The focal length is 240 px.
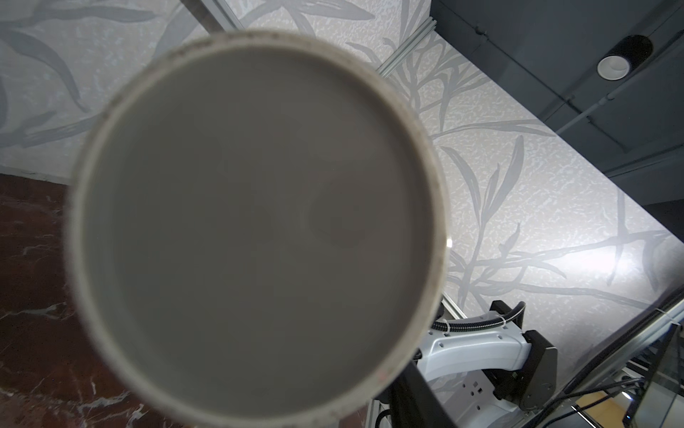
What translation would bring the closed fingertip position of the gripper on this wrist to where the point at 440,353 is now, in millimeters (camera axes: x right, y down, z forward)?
(128, 116, 212)

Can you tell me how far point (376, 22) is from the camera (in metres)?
0.697

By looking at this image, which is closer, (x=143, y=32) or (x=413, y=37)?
(x=143, y=32)

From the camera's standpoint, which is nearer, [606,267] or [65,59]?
[65,59]

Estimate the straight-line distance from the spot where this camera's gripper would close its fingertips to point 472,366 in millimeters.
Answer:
329

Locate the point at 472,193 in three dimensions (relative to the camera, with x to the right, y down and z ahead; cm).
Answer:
(42.8, -6.1, 77.8)

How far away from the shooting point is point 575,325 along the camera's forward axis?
68.0 cm

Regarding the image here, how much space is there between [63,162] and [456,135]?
38.26 inches

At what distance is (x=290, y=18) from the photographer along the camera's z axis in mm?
516

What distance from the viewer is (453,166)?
0.801 metres

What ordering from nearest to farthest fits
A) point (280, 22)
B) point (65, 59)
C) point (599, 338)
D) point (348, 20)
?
point (65, 59) < point (280, 22) < point (348, 20) < point (599, 338)

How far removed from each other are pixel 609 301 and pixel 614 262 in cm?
10.2

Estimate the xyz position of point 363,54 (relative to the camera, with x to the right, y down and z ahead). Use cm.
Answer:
(7.2, -46.9, 76.0)

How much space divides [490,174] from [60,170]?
1.037m

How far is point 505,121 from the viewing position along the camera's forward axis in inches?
30.42

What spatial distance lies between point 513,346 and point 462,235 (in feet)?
1.581

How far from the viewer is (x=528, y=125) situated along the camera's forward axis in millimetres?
754

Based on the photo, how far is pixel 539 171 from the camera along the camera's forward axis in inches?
28.96

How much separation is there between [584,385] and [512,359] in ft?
1.847

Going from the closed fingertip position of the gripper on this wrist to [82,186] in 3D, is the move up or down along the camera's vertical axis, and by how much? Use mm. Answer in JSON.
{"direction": "up", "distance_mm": 57}

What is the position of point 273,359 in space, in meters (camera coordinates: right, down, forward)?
(-0.018, 0.037, 0.065)

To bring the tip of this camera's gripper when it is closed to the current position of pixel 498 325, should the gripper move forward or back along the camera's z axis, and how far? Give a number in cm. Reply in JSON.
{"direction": "forward", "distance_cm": 25.7}

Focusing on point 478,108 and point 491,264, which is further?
point 478,108

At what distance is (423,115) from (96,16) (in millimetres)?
810

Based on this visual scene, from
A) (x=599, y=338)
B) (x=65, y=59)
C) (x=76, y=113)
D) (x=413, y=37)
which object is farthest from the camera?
(x=413, y=37)

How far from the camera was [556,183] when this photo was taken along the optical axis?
0.721 m

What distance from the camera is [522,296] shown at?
28.25 inches
